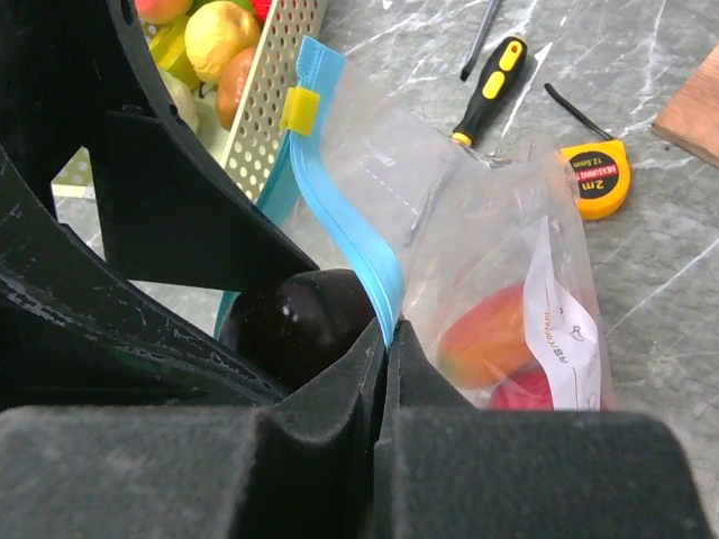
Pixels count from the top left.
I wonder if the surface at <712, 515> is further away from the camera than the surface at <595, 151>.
no
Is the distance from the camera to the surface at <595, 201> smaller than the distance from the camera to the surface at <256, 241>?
no
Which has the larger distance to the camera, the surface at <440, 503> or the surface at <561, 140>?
the surface at <561, 140>
